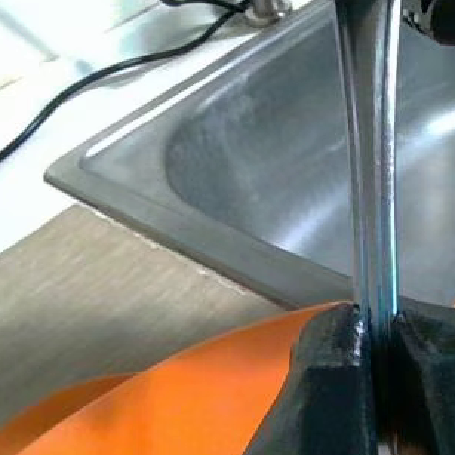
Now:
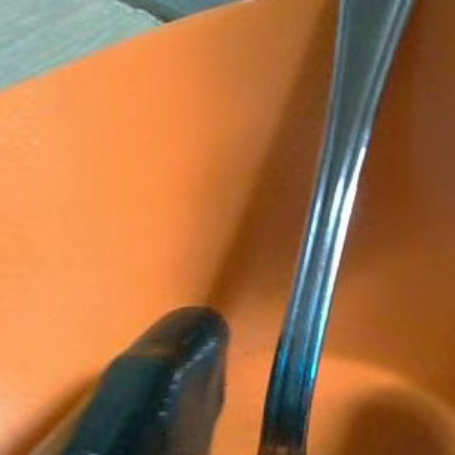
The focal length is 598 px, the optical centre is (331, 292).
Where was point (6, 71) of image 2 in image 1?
[65, 304]
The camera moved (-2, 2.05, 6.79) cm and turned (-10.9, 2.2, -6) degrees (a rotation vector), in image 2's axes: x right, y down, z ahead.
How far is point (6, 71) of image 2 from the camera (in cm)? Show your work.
In image 1: (65, 304)
Lens distortion: too large to triangulate
Depth ≈ 23.7 cm
